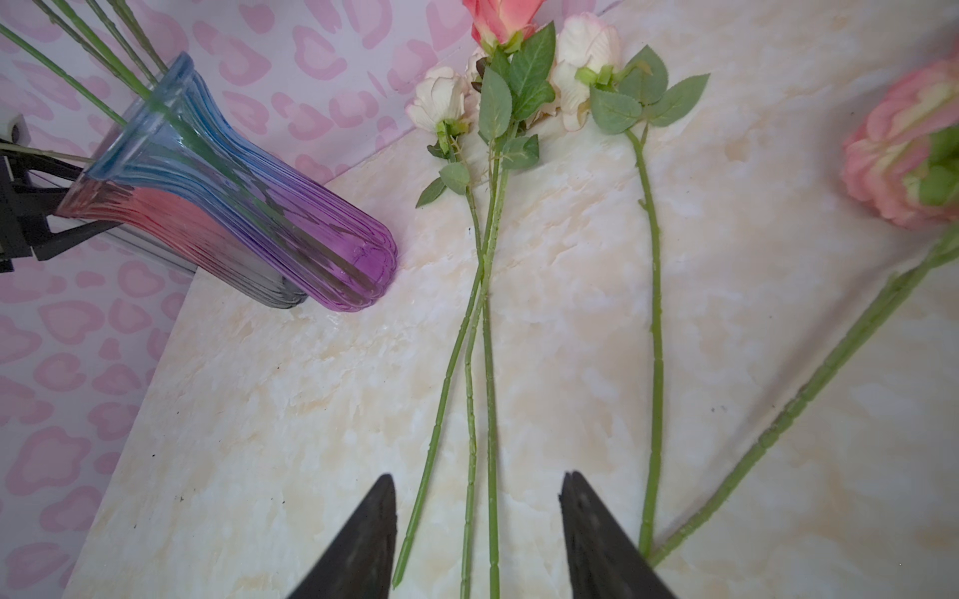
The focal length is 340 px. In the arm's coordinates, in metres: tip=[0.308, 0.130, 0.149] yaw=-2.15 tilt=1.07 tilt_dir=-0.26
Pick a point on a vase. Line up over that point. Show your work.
Vase: at (178, 152)
Where the gripper would land: (591, 498)
Error right in the image ≈ -0.188 m
Error up in the image ≈ 0.187 m
Image right, in the arm's axes = (cos(yaw), sin(yaw)) = (cos(-2.15), sin(-2.15)) = (-0.547, -0.837)
Image up, in the arm's axes = (-sin(yaw), cos(yaw)) = (0.837, -0.547)
Move = error right × image right + error up × image up = -0.188 × (-0.547, -0.837) + 0.187 × (0.837, -0.547) = (0.259, 0.055) m
New position = tip + move = (0.308, 0.130) + (0.259, 0.055) = (0.567, 0.185) m
Length of the move = √(0.259² + 0.055²) = 0.265 m
Lined up before the move (within 0.02 m)? 0.265 ≥ 0.02, so no
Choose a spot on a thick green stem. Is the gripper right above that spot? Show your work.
Thick green stem: at (647, 202)
Where the gripper would land: (591, 498)
Error right in the image ≈ 0.076 m
Error up in the image ≈ 0.180 m
Image right, in the arm's axes = (cos(yaw), sin(yaw)) = (cos(-2.15), sin(-2.15)) = (-0.547, -0.837)
Image up, in the arm's axes = (-sin(yaw), cos(yaw)) = (0.837, -0.547)
Move = error right × image right + error up × image up = 0.076 × (-0.547, -0.837) + 0.180 × (0.837, -0.547) = (0.109, -0.162) m
New position = tip + move = (0.308, 0.130) + (0.109, -0.162) = (0.417, -0.032) m
Length of the move = √(0.109² + (-0.162)²) = 0.195 m
Lined up (within 0.02 m)? 0.195 ≥ 0.02, so no
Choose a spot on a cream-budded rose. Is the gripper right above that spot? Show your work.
Cream-budded rose: at (441, 90)
Where the gripper would land: (591, 498)
Error right in the image ≈ -0.084 m
Error up in the image ≈ 0.374 m
Image right, in the arm's axes = (cos(yaw), sin(yaw)) = (cos(-2.15), sin(-2.15)) = (-0.547, -0.837)
Image up, in the arm's axes = (-sin(yaw), cos(yaw)) = (0.837, -0.547)
Move = error right × image right + error up × image up = -0.084 × (-0.547, -0.837) + 0.374 × (0.837, -0.547) = (0.359, -0.134) m
New position = tip + move = (0.308, 0.130) + (0.359, -0.134) = (0.667, -0.004) m
Length of the move = √(0.359² + (-0.134)²) = 0.383 m
Lined up (within 0.02 m)? 0.383 ≥ 0.02, so no
